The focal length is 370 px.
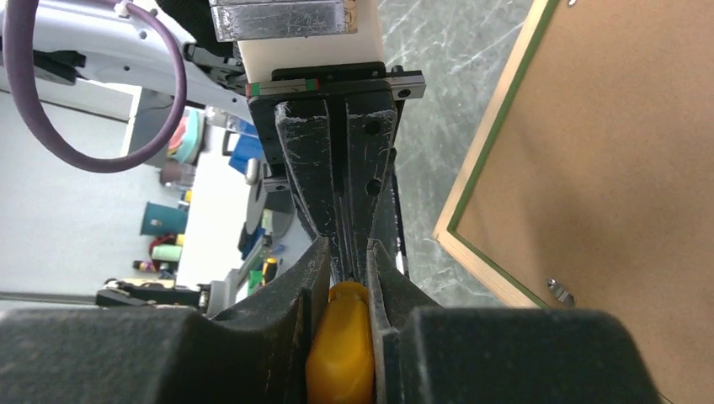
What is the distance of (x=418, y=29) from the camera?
0.472 m

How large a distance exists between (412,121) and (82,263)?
2.909m

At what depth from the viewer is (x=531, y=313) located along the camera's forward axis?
3.3 centimetres

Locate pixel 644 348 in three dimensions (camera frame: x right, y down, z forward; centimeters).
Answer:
(14.0, 7.4, 18.0)

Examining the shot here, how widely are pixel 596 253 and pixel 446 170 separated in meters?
0.173

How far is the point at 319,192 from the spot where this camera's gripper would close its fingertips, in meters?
0.035

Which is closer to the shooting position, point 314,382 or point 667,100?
point 314,382

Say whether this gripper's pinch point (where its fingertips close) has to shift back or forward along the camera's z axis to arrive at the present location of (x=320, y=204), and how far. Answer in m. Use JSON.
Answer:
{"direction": "forward", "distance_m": 0.026}

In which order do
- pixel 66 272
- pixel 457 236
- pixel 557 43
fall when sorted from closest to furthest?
pixel 557 43
pixel 457 236
pixel 66 272

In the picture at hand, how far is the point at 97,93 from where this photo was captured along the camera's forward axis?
276.6 cm

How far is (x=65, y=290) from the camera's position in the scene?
2.427 metres

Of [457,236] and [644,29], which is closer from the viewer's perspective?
[644,29]

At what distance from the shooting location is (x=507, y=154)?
0.283 meters

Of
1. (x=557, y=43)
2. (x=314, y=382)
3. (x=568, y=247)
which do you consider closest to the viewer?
(x=314, y=382)

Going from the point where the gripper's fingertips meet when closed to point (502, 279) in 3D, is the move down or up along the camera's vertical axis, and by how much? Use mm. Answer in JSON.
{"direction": "down", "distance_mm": 36}

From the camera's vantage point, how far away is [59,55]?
1.097 ft

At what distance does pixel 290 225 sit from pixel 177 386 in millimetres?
749

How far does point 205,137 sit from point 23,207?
4.109 ft

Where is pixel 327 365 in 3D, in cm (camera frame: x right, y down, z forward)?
(-0.8, 3.5, 7.7)

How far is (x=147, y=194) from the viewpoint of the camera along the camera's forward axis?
2.726 meters

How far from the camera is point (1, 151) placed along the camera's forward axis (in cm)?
243.4

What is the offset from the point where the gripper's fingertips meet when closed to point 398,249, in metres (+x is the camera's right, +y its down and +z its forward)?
(0.045, 0.036, 0.260)

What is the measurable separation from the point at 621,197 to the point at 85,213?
3166 mm

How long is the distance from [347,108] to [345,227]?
0.198 ft

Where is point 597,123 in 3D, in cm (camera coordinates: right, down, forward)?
(14.4, -4.8, 22.4)

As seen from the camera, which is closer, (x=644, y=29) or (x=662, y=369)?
(x=662, y=369)

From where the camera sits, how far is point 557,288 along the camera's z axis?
226 millimetres
